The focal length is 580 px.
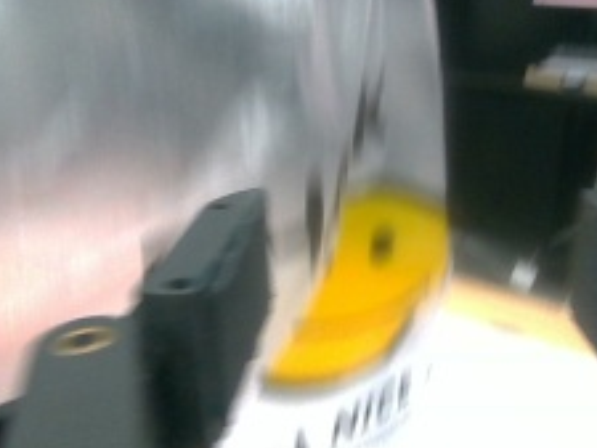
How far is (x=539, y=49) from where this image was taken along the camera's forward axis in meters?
1.788

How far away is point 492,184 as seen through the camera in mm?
1923

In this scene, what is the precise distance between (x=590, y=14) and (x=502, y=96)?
0.920m

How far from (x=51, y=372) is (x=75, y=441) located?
0.041 ft

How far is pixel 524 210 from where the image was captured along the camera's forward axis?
1.847 meters

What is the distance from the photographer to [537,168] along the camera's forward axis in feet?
5.836

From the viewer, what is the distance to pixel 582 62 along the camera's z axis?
121.3 cm

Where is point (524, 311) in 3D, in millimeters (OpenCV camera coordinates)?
(201, 78, 493)

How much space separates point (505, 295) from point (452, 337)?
101 mm

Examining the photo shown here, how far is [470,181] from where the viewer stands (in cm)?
198.4

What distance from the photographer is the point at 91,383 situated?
0.064 meters

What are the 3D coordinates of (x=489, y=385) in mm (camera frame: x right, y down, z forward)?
(135, 114, 393)

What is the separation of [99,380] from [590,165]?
1.821 metres

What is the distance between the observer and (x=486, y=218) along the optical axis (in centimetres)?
196.7

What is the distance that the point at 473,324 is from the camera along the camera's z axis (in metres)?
0.465

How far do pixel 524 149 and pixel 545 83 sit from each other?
0.815 metres

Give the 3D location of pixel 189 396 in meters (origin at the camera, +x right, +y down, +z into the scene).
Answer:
(-0.013, 0.022, 0.075)
